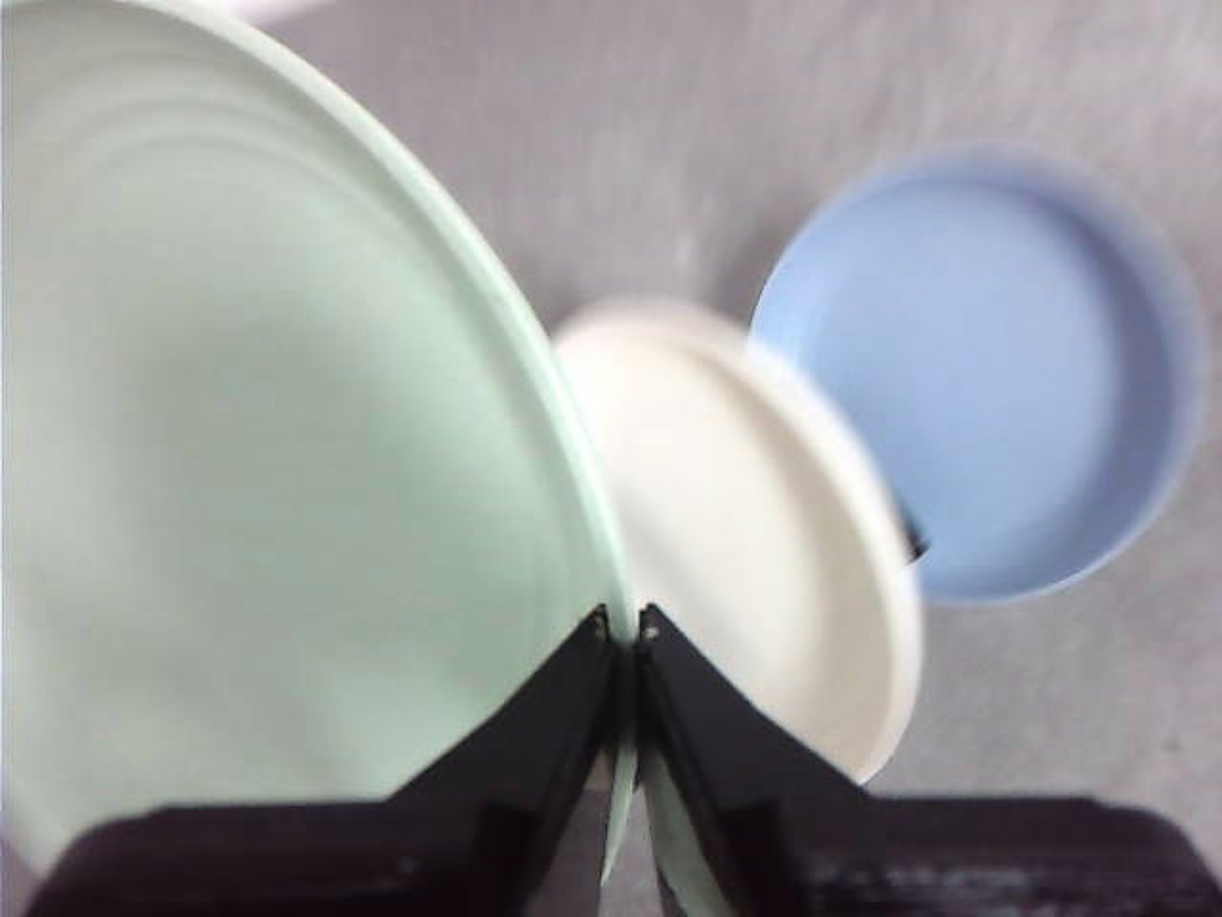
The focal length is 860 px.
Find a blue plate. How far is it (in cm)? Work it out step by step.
Pixel: (999, 329)
Edge pixels: (883, 178), (1128, 544)
Apparent size = sqrt((1128 - 883)^2 + (544 - 178)^2) = 440 px
Actual size: about 18.3 cm
Depth = focal length * actual size / apparent size = 860 * 18.3 / 440 = 35.8 cm
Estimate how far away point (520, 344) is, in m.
0.135
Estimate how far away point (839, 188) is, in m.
0.557
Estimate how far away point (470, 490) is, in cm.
15.1
